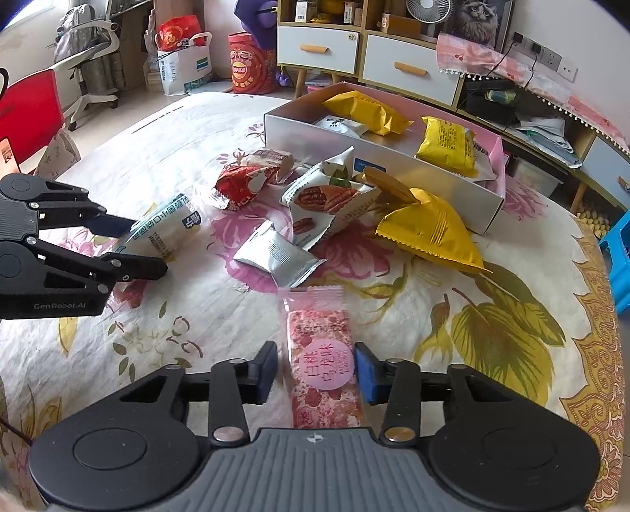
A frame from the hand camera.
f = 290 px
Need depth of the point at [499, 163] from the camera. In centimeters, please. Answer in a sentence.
The point at [499, 163] lies at roughly 27.2 centimeters from the camera.
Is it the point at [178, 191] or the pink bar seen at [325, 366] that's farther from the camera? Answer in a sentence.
Out of the point at [178, 191] and the pink bar seen at [325, 366], the one further from the camera is the point at [178, 191].
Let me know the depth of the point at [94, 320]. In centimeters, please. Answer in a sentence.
The point at [94, 320] appears at a camera distance of 17.2 centimeters.
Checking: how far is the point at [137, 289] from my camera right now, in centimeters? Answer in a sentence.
From where the picture was taken, the point at [137, 289] is about 19.3 centimeters away.
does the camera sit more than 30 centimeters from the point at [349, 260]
Nope
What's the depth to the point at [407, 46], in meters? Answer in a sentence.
The camera sees the point at [407, 46] at a depth of 0.759 meters.
